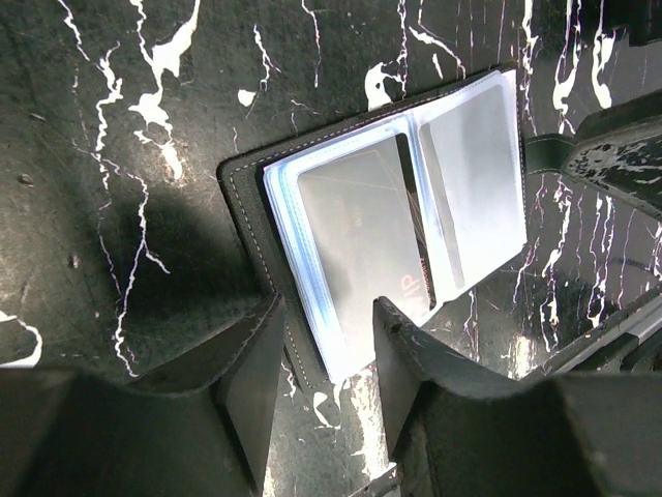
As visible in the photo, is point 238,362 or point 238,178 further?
point 238,178

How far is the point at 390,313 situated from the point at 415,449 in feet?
0.17

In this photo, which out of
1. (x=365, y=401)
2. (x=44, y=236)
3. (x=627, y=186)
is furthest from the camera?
(x=365, y=401)

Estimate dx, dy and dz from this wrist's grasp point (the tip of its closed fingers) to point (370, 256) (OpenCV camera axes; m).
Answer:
(0.018, -0.018, 0.016)

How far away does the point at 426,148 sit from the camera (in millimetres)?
168

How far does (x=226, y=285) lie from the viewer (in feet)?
0.48

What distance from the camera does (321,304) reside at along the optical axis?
0.517 ft

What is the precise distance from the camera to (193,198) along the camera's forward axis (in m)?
0.13

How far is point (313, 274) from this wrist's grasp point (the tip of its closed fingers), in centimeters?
1.2

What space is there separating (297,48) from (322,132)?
3.0cm

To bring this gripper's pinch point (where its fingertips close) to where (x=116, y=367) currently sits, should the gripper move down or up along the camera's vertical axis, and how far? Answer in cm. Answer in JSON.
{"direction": "down", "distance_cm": 1.9}

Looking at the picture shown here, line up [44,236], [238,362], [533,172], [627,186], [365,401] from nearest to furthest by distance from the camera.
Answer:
1. [238,362]
2. [44,236]
3. [627,186]
4. [365,401]
5. [533,172]

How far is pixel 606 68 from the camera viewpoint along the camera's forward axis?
246 millimetres

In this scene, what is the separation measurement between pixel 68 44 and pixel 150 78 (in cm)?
2.1

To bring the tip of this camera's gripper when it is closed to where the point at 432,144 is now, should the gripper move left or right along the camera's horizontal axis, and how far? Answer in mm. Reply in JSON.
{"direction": "right", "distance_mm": 44}

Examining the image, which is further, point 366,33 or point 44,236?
point 366,33

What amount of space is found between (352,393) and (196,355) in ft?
0.39

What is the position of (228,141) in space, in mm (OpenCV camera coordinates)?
(-35, -38, 136)

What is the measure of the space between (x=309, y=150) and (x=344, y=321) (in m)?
0.07

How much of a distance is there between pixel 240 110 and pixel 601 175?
127 mm

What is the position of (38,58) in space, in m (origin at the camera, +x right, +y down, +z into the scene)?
(-0.078, -0.051, 0.106)

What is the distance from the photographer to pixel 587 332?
309 millimetres

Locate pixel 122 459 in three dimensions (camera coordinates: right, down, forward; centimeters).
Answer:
(-2.2, 2.2, 4.2)

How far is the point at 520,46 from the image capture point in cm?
20.1

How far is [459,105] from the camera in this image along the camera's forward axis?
0.17 m

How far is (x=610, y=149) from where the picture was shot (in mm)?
134

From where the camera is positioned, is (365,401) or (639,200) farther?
(365,401)
